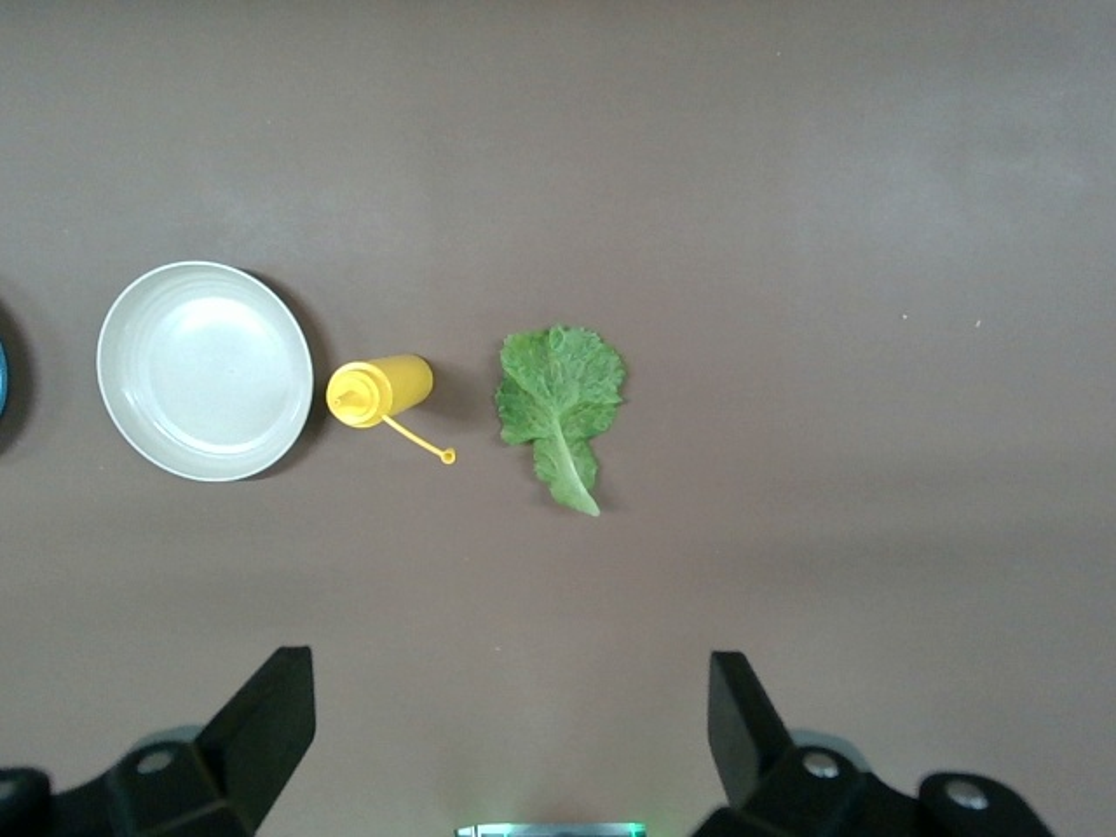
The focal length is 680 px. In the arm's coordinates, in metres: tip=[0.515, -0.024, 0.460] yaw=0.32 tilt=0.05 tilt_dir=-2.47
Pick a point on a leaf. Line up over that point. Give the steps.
Leaf: at (560, 400)
Going straight down, the gripper lands at: (569, 421)
Offset right in the picture ≈ -0.008 m
Offset up in the picture ≈ 0.021 m
Picture right, in the arm's axes = (cos(yaw), sin(yaw)) = (cos(0.32), sin(0.32)) = (0.949, 0.315)
Picture up, in the arm's axes = (-sin(yaw), cos(yaw)) = (-0.315, 0.949)
Move = offset right · picture right + offset up · picture up = -0.008 · (0.949, 0.315) + 0.021 · (-0.315, 0.949) = (-0.014, 0.017) m
Goal = tip + move = (0.515, -0.024) + (-0.014, 0.017) = (0.501, -0.007) m
Distance to move = √((-0.014)² + 0.017²) = 0.022 m
Lined up before moving (within 0.02 m)? 0.022 ≥ 0.02, so no
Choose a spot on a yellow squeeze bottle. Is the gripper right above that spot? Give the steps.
Yellow squeeze bottle: at (370, 391)
Going straight down, the gripper lands at: (569, 421)
Offset right in the picture ≈ -0.136 m
Offset up in the picture ≈ 0.040 m
Picture right, in the arm's axes = (cos(yaw), sin(yaw)) = (cos(0.32), sin(0.32)) = (0.949, 0.315)
Picture up, in the arm's axes = (-sin(yaw), cos(yaw)) = (-0.315, 0.949)
Move = offset right · picture right + offset up · picture up = -0.136 · (0.949, 0.315) + 0.040 · (-0.315, 0.949) = (-0.142, -0.005) m
Goal = tip + move = (0.515, -0.024) + (-0.142, -0.005) = (0.373, -0.029) m
Distance to move = √((-0.142)² + (-0.005)²) = 0.142 m
Lined up (within 0.02 m)? 0.142 ≥ 0.02, so no
